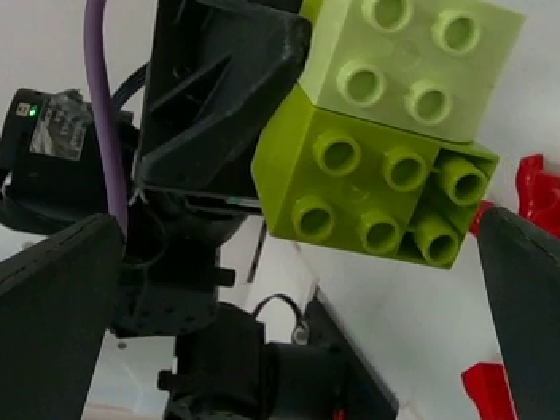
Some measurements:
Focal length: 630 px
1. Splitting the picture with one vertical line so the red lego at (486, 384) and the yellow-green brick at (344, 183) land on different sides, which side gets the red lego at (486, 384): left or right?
right
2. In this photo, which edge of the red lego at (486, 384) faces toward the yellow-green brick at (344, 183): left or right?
left
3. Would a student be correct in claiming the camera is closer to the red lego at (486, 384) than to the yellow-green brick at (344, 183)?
no
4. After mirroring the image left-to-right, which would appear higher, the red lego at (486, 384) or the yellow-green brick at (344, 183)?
the yellow-green brick
